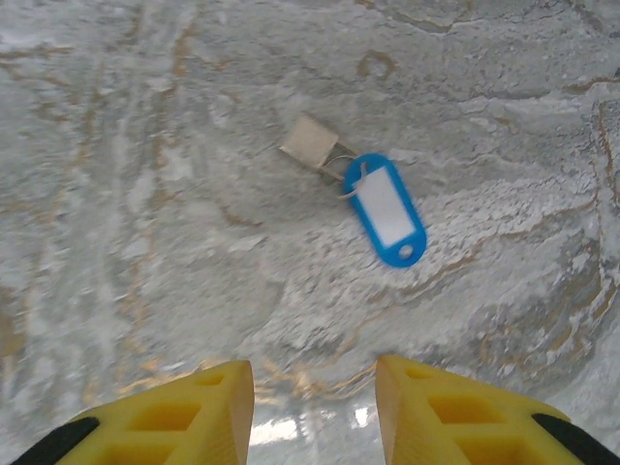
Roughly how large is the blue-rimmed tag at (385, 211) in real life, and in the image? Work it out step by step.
Physical size ≈ 4.9 cm
Edges: (358, 157), (412, 264)
Apparent size = sqrt((412 - 358)^2 + (264 - 157)^2) = 120 px
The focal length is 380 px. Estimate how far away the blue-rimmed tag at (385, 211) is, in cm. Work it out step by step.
Distance from the camera = focal length * physical size / apparent size = 380 * 4.9 / 120 = 15.5 cm
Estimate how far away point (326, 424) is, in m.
0.160
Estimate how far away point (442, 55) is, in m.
0.150
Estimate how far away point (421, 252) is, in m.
0.154
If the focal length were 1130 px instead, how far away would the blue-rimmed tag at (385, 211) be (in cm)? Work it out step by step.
Distance from the camera = focal length * physical size / apparent size = 1130 * 4.9 / 120 = 46.1 cm
